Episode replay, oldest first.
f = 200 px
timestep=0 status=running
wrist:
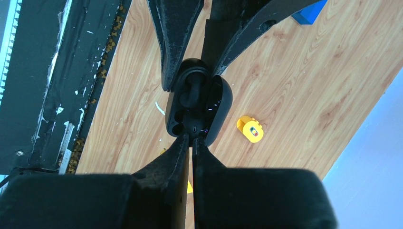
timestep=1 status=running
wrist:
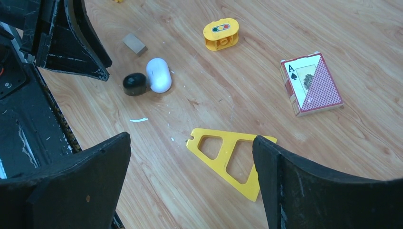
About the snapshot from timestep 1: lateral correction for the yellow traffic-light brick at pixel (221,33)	right
